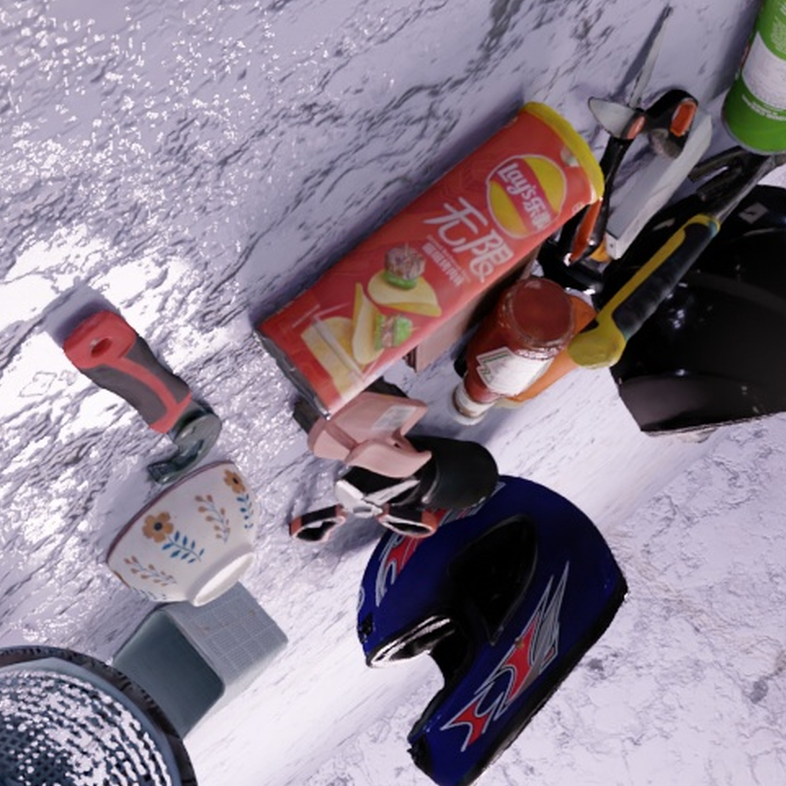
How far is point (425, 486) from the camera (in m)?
1.325
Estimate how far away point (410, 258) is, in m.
0.844
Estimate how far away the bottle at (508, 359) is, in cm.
112.7
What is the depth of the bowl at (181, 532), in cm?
103.9
